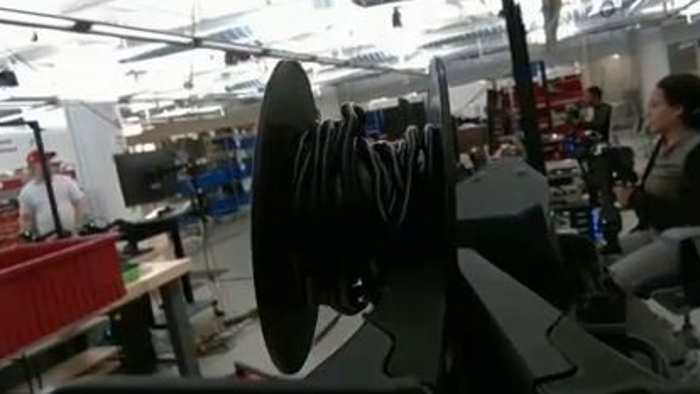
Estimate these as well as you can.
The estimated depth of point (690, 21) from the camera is 4.98 m.
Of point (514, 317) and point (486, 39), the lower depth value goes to point (514, 317).
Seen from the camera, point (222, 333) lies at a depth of 4.19 m.
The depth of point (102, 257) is 1.74 m.
